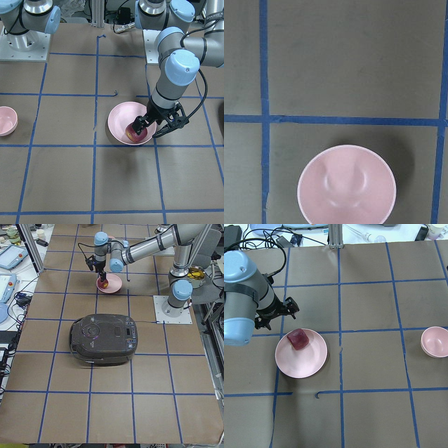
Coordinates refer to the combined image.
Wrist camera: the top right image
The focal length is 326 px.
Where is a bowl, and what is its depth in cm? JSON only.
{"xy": [346, 191], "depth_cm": 43.8}
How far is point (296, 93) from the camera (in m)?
0.414
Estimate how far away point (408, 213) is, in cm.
45.1
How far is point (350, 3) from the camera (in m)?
0.399
